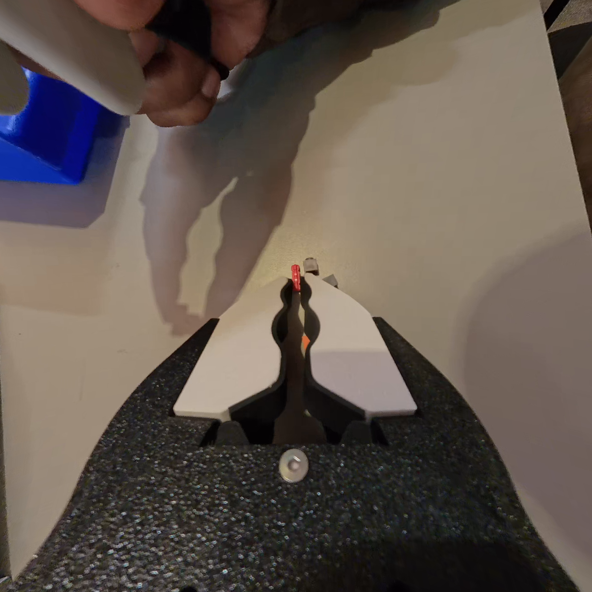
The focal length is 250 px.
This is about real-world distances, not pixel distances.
Give me the direct distance from point column 408, row 13 to point column 92, row 124. A rough figure will do. Tell me briefly. Answer: Just about 23cm.
Camera-to-point column 92, row 124 range? A rough figure will do. Tell me briefly. Answer: It's roughly 17cm from the lens.
For point column 313, row 180 and point column 494, row 377, which is farther from the camera? Tell me briefly. Answer: It would be point column 313, row 180.
Find the distance between point column 343, row 36 and the camera. A rough figure will do. Tell me briefly. Answer: Approximately 17cm.
the depth at point column 333, row 520? A rough figure will do. Tell me briefly. Answer: It's roughly 4cm from the lens.
What depth would a depth sensor at the camera report for point column 558, row 93? A rough figure will do. Tell me briefly. Answer: It's 15cm away.
what is distance between point column 558, row 93 and point column 333, row 520
A rough figure will do. Tell me briefly. Answer: Somewhere around 25cm.
